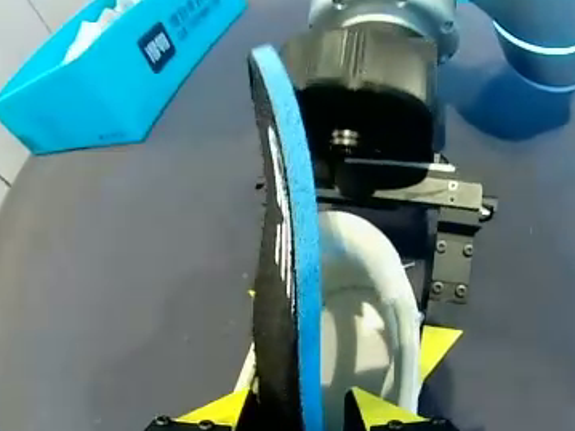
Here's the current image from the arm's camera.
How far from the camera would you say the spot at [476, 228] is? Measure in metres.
roughly 0.145m

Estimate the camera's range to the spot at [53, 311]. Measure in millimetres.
roughly 284mm

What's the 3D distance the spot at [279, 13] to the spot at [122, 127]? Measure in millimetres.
roughly 321mm

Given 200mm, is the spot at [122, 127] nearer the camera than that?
no

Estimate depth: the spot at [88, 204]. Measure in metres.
roughly 0.352m

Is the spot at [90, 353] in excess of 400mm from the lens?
no

